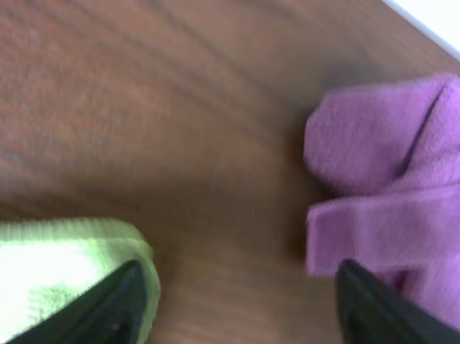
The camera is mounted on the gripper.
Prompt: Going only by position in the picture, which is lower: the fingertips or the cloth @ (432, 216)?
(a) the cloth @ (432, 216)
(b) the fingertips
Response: b

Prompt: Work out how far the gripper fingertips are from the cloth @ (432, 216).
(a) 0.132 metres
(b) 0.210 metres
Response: a

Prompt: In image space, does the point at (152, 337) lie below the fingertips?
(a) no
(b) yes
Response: b

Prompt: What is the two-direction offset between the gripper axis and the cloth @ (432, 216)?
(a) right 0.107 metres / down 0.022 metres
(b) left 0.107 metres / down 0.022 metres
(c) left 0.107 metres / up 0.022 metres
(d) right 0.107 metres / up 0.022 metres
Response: a

